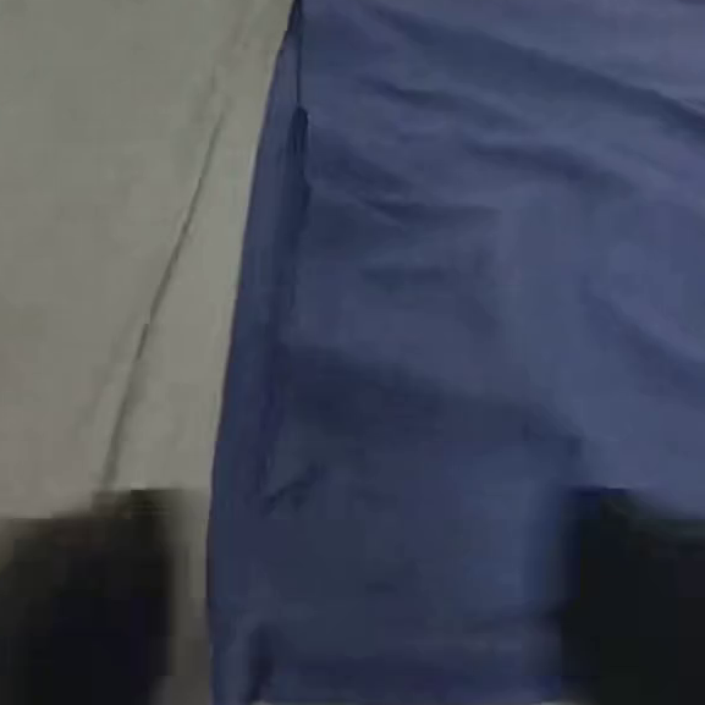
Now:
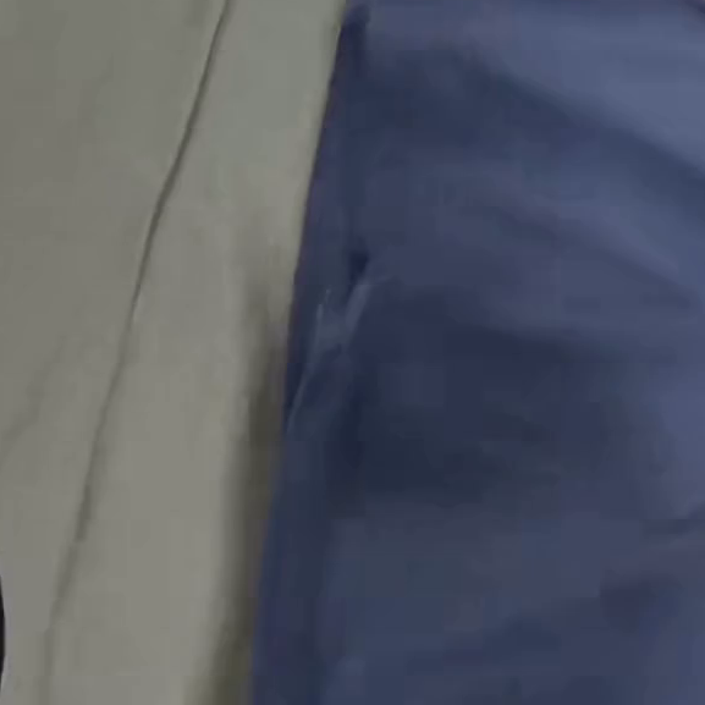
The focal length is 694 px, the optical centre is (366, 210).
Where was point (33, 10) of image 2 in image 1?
[63, 125]
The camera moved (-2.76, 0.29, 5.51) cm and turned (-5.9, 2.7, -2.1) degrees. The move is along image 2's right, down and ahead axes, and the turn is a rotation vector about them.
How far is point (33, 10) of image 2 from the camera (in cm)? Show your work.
In image 1: (63, 125)
Lens distortion: too large to triangulate
Depth ≈ 29.1 cm
